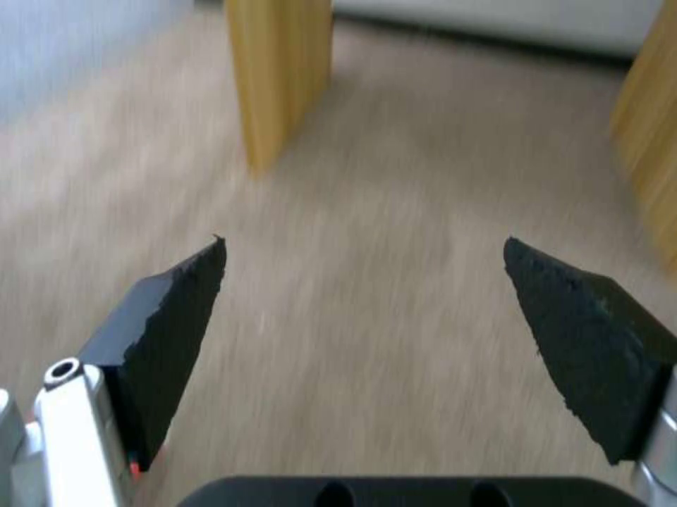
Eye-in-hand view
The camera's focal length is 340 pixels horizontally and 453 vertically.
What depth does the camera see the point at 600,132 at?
71.7 cm
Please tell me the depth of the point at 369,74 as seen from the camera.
88.6 cm
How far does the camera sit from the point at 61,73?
89.0 cm
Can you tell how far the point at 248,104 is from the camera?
54.5 cm
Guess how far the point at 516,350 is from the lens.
41.4 cm
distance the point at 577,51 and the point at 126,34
129.9 cm
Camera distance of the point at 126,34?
106.8 cm
